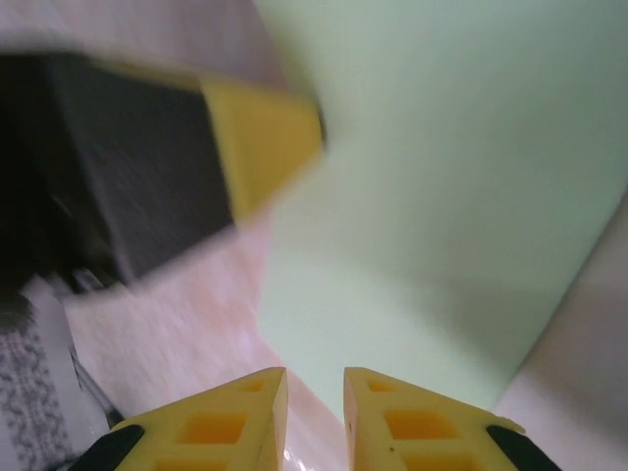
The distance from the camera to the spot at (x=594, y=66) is 70 millimetres.
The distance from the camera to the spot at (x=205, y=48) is 155 millimetres.
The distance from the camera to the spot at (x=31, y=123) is 76 millimetres.
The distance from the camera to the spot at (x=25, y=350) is 578 millimetres.
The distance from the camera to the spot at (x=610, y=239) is 74 millimetres.
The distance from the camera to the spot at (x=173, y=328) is 254 millimetres.
